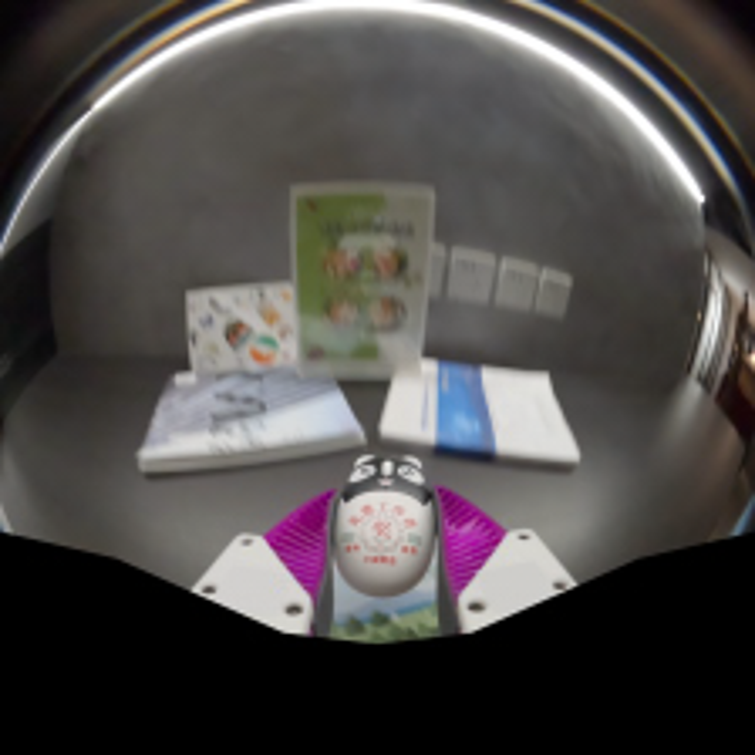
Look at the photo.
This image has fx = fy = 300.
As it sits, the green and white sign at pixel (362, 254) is 31.3 centimeters tall.
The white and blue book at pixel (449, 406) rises 2.8 centimeters from the work surface.
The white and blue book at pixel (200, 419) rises 2.3 centimeters from the work surface.
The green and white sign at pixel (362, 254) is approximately 20.0 centimeters in width.
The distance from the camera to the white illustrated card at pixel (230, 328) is 48.4 centimeters.
